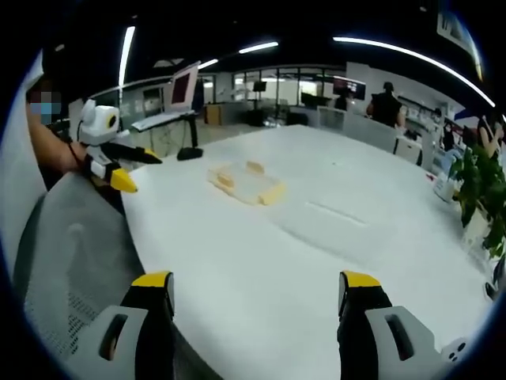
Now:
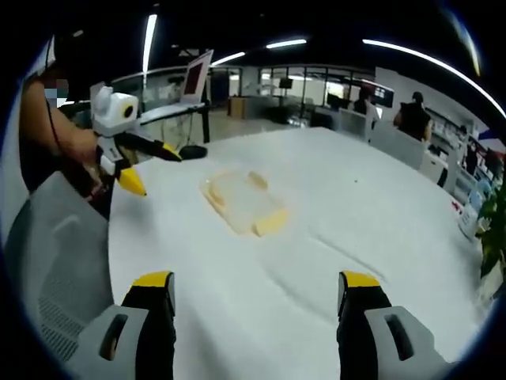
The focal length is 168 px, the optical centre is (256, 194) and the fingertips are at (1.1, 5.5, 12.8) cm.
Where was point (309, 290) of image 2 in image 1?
[317, 237]
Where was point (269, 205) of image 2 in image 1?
[268, 183]
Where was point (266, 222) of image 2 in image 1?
[269, 195]
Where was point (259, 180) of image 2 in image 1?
[257, 167]
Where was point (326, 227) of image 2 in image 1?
[318, 196]
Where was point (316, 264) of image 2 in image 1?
[317, 220]
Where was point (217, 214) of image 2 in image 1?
[225, 194]
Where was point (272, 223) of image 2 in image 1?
[273, 195]
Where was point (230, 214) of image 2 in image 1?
[238, 192]
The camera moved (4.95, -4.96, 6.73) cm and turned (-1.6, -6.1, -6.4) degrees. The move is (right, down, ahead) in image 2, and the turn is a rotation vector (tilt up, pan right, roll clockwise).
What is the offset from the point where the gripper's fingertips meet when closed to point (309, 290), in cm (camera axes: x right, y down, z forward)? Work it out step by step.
In image 1: (317, 237)
Lens distortion: too large to triangulate
Estimated depth ≈ 18.4 cm
Right of the camera ≈ 6.9 cm
Down from the camera ≈ 12.3 cm
Offset = (right, down, depth) − fingertips = (6.9, 12.3, 18.4) − (1.1, 5.5, 12.8) = (5.8, 6.8, 5.6) cm
Would closing now pinch that exact spot? no
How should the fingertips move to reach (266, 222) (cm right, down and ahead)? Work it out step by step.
In image 1: (269, 195)
Lens distortion: small
Without the rotation = (269, 195) rotated by (1.6, 6.1, 6.4) degrees = (287, 193)
Shift in y = 193 − 222 = -29 px
Pixels from centre = 193 − 194 = -1 px
Depth = (focal length × move down − pixels from centre × move ahead) ÷ shift = (168 × (-4.96) − (-1) × 6.73) ÷ (-29) = (-833.28 − (-6.73)) ÷ (-29) = -826.55 ÷ (-29) = 28.5 cm
Right of the camera = (x − centre x) × depth ÷ focal length = (266 − 256) × 28.5 ÷ 168 = 1.7 cm
Down from the camera = (y − centre y) × depth ÷ focal length = (222 − 194) × 28.5 ÷ 168 = 4.8 cm
Offset = (right, down, depth) − fingertips = (1.7, 4.8, 28.5) − (1.1, 5.5, 12.8) = (0.6, -0.7, 15.7) cm
Would closing now pinch that exact spot? no
